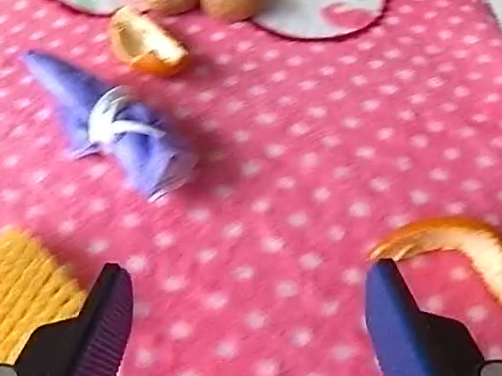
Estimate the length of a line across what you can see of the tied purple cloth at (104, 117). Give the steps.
Actual size ≈ 3.5 cm
Endpoints: (84, 155), (120, 88)
Size in the image = sqrt((120 - 84)^2 + (155 - 88)^2) = 76 px
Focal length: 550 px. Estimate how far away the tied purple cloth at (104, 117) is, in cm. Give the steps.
Depth = focal length * actual size / size in the image = 550 * 3.5 / 76 = 25.3 cm
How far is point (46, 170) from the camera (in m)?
0.242
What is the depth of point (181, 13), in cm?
33.5
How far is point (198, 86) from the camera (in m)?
0.288
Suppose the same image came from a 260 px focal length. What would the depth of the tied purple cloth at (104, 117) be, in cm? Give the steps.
Depth = focal length * actual size / size in the image = 260 * 3.5 / 76 = 12.0 cm
